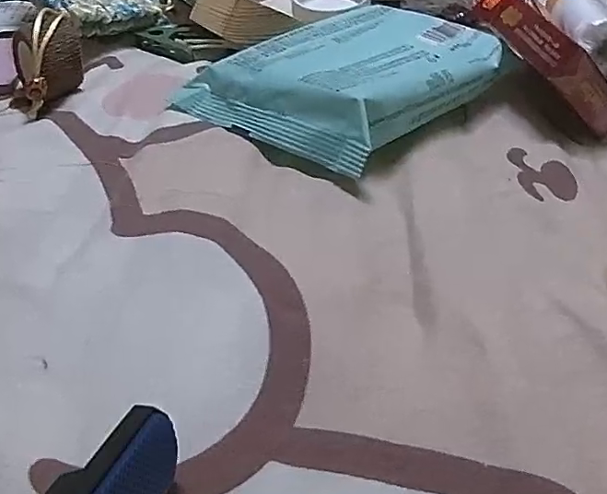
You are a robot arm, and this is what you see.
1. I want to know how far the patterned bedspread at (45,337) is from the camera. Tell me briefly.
In camera coordinates, the patterned bedspread at (45,337) has a depth of 153 millimeters.
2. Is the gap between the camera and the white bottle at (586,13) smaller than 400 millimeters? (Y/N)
Y
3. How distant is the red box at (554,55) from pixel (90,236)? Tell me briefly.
The distance of pixel (90,236) from the red box at (554,55) is about 205 millimeters.
